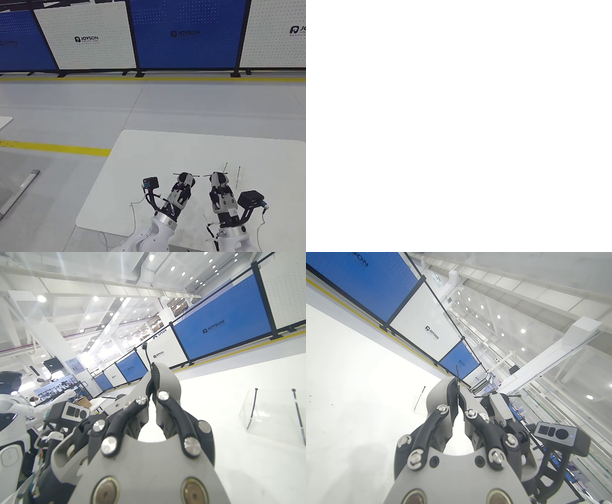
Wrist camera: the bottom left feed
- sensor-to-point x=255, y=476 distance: 0.17 metres
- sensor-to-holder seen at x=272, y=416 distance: 0.23 metres
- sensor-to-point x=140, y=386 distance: 0.10 metres
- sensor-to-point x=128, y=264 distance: 4.15 metres
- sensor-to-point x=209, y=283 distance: 5.71 metres
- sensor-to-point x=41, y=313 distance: 4.16 metres
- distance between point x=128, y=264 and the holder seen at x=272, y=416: 5.97 metres
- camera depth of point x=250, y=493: 0.16 metres
